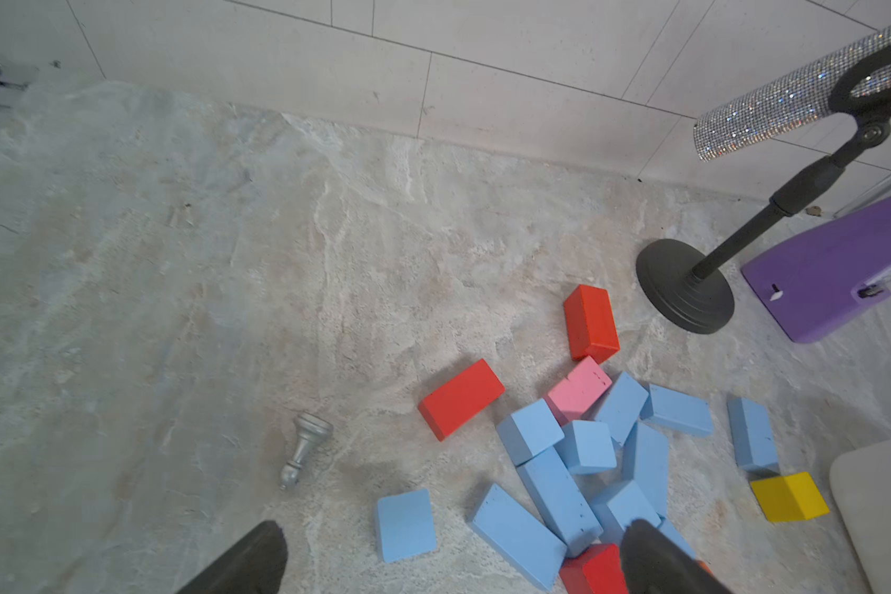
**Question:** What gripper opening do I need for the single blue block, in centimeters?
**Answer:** 2.9 cm

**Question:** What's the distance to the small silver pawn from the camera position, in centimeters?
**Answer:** Depth: 20.7 cm.

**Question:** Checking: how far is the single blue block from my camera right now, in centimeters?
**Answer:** Depth: 18.7 cm.

